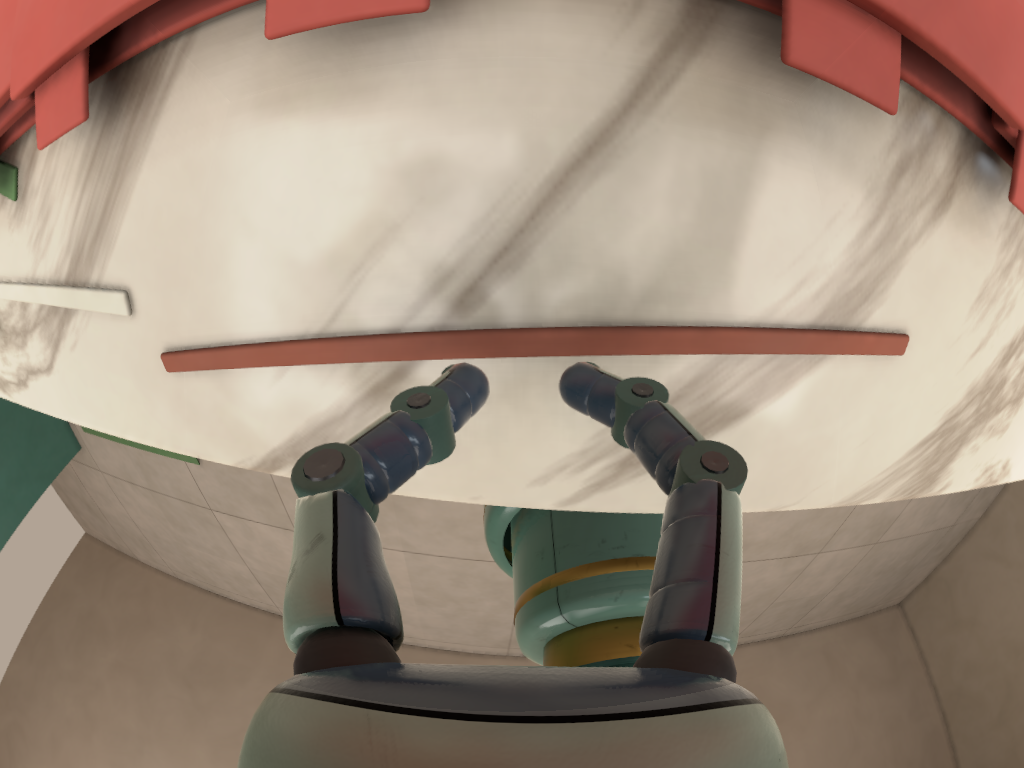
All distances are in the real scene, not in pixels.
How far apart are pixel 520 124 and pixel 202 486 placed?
1.841 metres

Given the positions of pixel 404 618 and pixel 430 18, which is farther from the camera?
pixel 404 618

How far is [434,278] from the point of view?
0.322 ft

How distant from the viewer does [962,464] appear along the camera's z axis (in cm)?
13.0

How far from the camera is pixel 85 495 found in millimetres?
1612

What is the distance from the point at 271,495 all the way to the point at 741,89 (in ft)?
5.310

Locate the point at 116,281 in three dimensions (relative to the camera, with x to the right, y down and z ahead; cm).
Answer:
(-14.1, -3.6, 9.8)

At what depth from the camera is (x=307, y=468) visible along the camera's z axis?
0.200 feet

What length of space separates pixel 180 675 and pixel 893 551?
162.60 inches

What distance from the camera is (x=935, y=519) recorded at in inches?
53.75

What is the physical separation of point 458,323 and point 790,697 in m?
2.973

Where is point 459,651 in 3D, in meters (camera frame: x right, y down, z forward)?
(-0.293, 1.491, 1.983)

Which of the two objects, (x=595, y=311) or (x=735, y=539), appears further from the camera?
(x=595, y=311)

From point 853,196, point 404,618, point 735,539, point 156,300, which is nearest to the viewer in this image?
point 735,539

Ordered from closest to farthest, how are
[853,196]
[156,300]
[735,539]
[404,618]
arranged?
[735,539]
[853,196]
[156,300]
[404,618]

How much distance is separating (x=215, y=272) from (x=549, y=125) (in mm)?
99

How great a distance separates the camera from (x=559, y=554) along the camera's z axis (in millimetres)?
284

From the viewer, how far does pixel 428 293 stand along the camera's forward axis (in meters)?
0.100

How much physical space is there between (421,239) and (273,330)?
5.4 cm

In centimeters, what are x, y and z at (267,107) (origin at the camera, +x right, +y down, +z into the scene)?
(-5.9, -6.7, 7.3)

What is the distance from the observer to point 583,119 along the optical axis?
0.076m

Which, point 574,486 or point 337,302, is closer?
point 337,302

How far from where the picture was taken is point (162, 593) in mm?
1844
